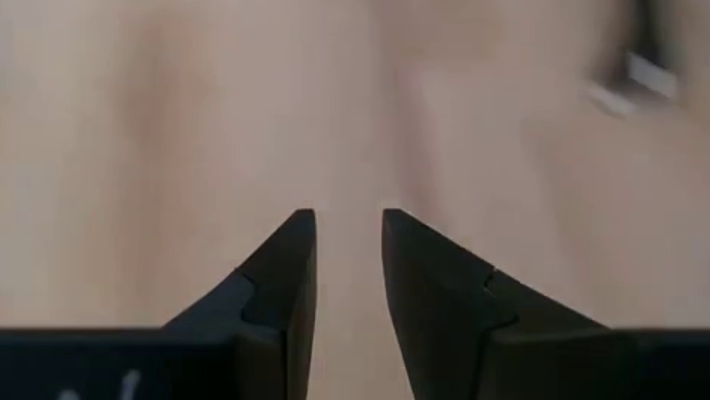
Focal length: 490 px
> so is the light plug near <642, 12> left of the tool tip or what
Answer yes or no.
no
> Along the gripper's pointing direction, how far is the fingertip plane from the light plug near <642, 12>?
0.145 m
